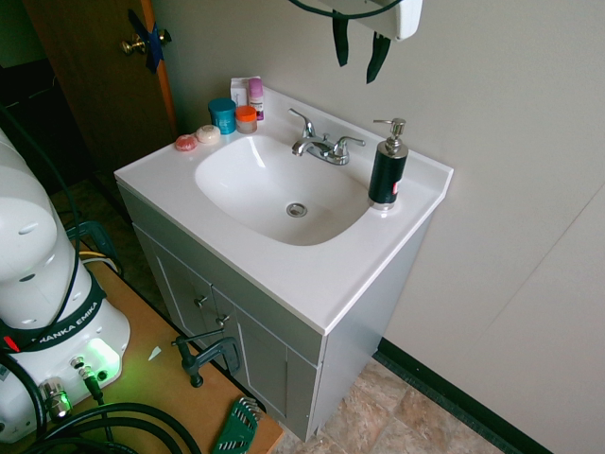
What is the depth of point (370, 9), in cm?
55.0
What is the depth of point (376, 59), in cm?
59.8
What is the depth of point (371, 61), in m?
0.610
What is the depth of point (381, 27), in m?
0.549
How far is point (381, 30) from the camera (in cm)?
55.4
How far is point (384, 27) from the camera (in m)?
0.545
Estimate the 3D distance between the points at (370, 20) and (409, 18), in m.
0.070
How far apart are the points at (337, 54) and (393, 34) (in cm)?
15.3
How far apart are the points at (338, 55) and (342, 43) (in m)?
0.020
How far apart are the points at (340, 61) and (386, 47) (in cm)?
11.3
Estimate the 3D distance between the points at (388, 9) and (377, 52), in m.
0.072
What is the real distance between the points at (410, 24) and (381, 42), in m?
0.060
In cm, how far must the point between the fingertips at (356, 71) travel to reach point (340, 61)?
3.8
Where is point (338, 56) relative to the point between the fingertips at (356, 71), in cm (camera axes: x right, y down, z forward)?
-3.2, -2.8, 0.3
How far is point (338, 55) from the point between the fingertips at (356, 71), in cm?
4.4
